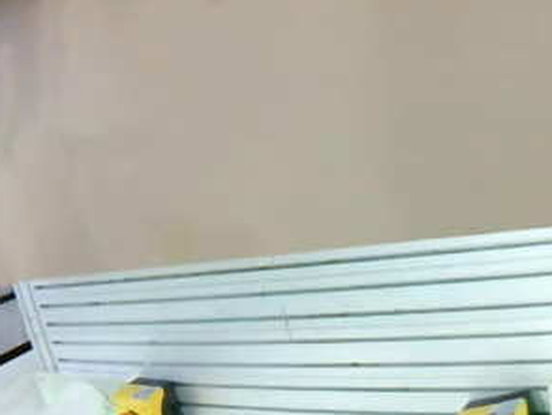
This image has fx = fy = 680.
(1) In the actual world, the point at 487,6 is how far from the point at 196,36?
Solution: roughly 24.7 cm
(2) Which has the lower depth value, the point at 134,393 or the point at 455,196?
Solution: the point at 455,196
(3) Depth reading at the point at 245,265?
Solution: roughly 77.7 cm
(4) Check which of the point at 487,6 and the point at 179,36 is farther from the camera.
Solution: the point at 179,36
